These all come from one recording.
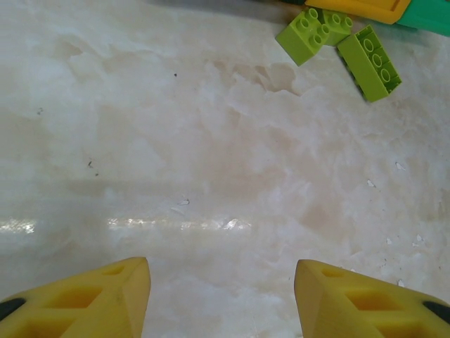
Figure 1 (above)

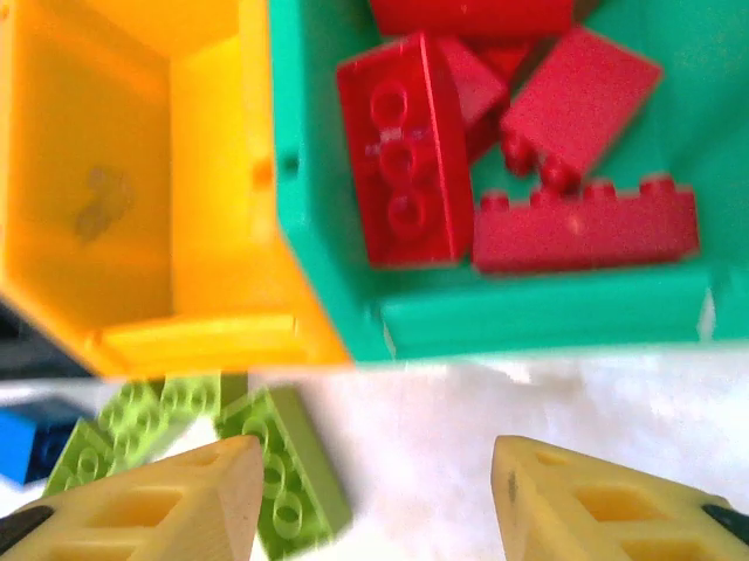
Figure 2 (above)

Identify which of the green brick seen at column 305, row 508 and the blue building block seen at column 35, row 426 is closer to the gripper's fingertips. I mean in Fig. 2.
green brick
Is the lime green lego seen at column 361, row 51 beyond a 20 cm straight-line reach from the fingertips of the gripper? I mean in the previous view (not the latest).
Yes
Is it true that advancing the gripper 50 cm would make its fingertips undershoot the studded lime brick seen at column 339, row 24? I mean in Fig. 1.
No
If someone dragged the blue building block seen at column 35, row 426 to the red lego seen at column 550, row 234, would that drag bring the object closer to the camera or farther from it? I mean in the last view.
closer
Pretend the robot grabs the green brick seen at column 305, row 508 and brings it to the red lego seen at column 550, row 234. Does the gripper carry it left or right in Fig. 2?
right
